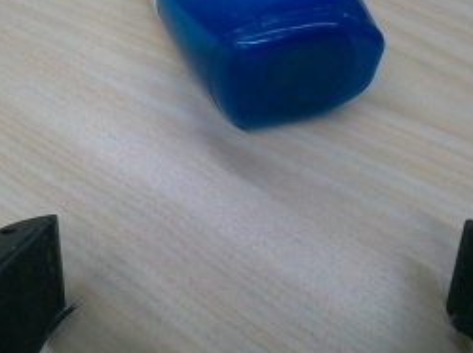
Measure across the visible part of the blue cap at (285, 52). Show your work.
True span: about 5.2 cm
Edges: (181, 52), (382, 52)
Span in the image = 382 - 181 = 201 px
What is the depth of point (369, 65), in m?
0.11
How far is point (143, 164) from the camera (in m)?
0.12
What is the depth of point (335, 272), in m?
0.10
